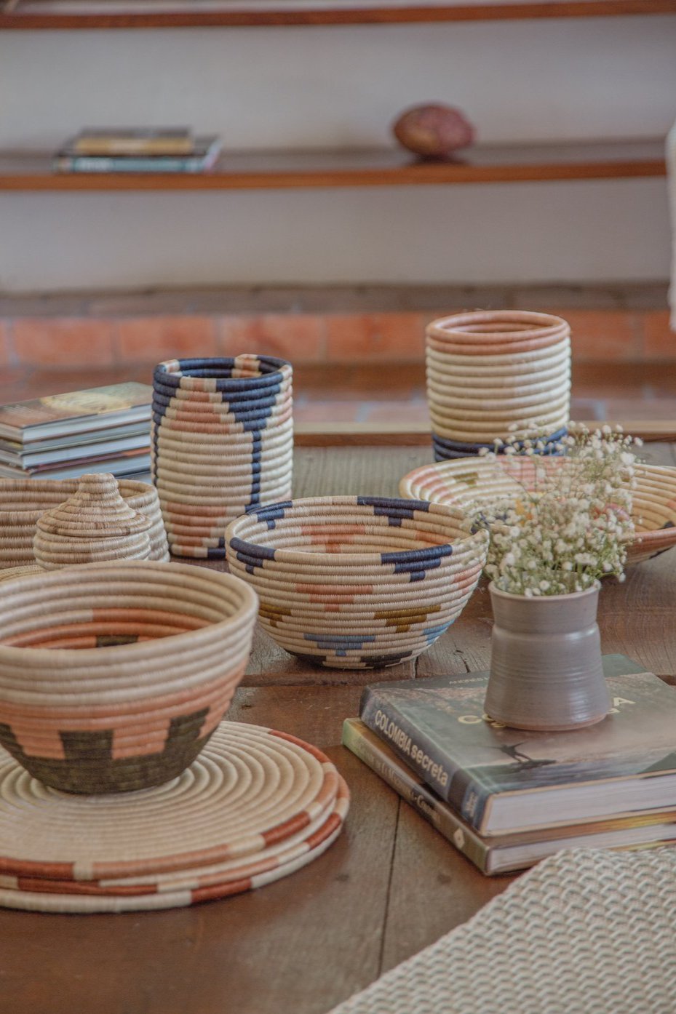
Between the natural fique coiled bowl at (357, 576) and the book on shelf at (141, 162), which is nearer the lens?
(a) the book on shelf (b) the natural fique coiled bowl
b
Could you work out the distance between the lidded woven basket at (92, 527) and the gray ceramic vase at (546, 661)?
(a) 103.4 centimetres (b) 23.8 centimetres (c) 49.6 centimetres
c
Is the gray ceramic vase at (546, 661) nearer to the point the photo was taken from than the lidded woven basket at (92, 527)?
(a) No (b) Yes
b
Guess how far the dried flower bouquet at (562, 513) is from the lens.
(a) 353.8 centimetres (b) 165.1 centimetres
b
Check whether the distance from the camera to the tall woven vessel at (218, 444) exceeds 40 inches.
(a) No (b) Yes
b
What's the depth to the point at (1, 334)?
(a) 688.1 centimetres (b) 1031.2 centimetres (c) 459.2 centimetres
c
